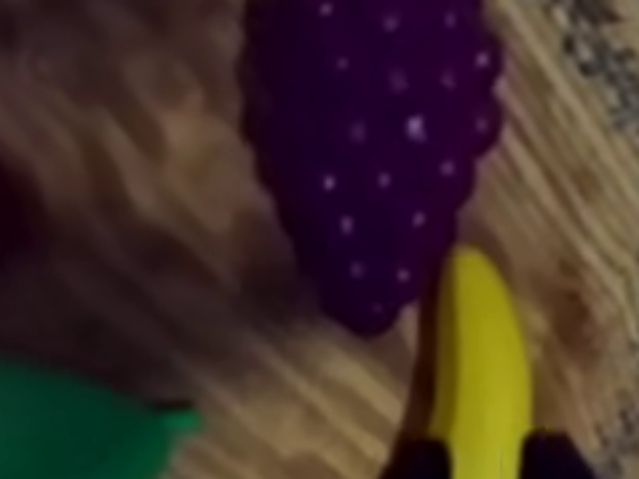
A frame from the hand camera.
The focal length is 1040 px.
Operator: What's the camera's distance to the spot at pixel (629, 113), in cm? Reply in plain English.
Robot: Measured from the camera, the spot at pixel (629, 113) is 33.4 cm away.
Operator: What's the distance to the spot at pixel (92, 6) from the camera position, in cm? Reply in plain English.
Robot: In camera coordinates, the spot at pixel (92, 6) has a depth of 31.8 cm.
Operator: Report the depth value at the spot at pixel (557, 164). (in cm) Reply in plain English.
Robot: The spot at pixel (557, 164) sits 33.6 cm from the camera.
Operator: How far is the spot at pixel (509, 103) from where the picture was taken, in cm? Reply in plain English.
Robot: From the lens, the spot at pixel (509, 103) is about 33.5 cm away.
